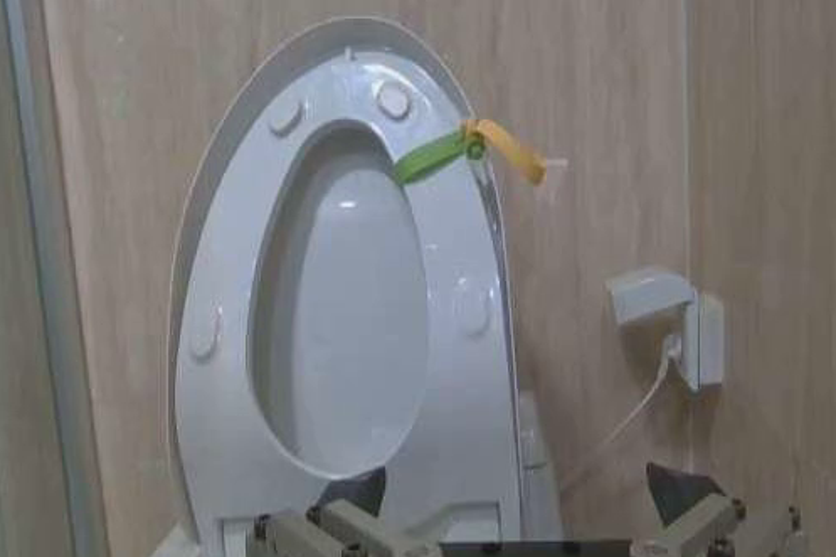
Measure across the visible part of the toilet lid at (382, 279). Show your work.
Real span ≈ 37.2 cm
Edge pixels: (172, 293), (506, 272)
Apparent span = √((506 − 172)² + (293 − 272)²) = 335 px
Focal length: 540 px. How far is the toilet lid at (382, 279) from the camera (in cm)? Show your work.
Distance = focal length × real span ÷ apparent span = 540 × 37.2 ÷ 335 = 60.0 cm
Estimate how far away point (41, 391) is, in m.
0.92
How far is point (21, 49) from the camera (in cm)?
88.2
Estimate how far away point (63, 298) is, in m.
0.94
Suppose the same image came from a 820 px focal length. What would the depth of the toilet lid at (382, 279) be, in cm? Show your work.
Distance = focal length × real span ÷ apparent span = 820 × 37.2 ÷ 335 = 91.1 cm
